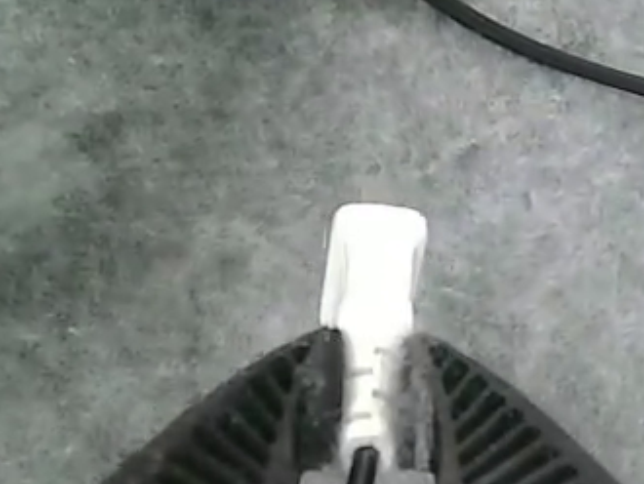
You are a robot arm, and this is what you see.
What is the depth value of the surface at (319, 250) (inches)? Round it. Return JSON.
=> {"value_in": 9}
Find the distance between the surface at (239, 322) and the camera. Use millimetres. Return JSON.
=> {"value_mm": 227}
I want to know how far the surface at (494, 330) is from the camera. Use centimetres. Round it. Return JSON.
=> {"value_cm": 24}
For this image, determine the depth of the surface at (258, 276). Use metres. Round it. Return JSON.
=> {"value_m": 0.23}
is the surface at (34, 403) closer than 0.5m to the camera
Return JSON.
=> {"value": true}
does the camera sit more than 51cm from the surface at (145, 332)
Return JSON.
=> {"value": false}
